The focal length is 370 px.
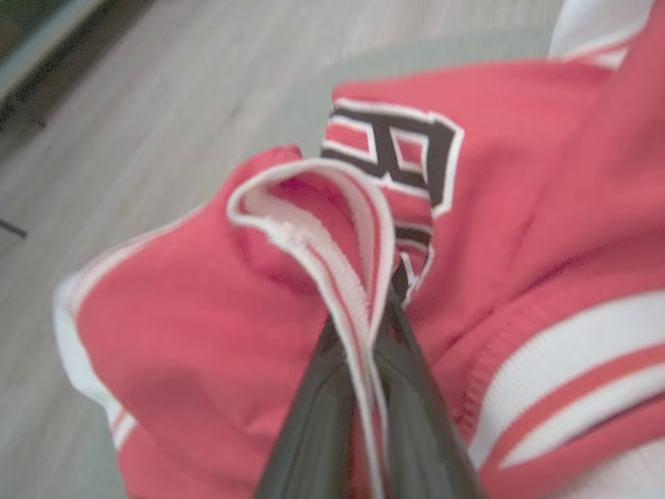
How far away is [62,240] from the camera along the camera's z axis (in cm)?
95.3

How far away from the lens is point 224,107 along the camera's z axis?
3.335 feet

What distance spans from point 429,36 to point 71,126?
1.161 meters

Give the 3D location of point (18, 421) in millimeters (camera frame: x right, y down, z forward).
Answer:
(-597, 327, 702)

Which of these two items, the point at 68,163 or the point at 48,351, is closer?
the point at 48,351

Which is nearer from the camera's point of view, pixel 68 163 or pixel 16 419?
pixel 16 419

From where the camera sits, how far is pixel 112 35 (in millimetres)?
1607

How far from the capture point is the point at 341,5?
1.099m

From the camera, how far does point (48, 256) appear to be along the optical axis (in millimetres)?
940

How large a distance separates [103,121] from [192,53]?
0.355m

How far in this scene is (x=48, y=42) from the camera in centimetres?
132.7

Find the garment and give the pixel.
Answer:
(597, 171)

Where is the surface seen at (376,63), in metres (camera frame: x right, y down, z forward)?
(0.109, -0.451, 0.895)

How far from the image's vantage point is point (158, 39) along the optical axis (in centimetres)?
141.0

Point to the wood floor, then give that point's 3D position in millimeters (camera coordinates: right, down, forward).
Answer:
(135, 96), at (-624, -485, 1227)

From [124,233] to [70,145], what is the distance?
0.557m

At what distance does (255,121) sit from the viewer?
3.074 feet

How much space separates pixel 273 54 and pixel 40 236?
2.602 feet

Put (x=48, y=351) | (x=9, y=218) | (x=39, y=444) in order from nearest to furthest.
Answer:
(x=39, y=444)
(x=48, y=351)
(x=9, y=218)
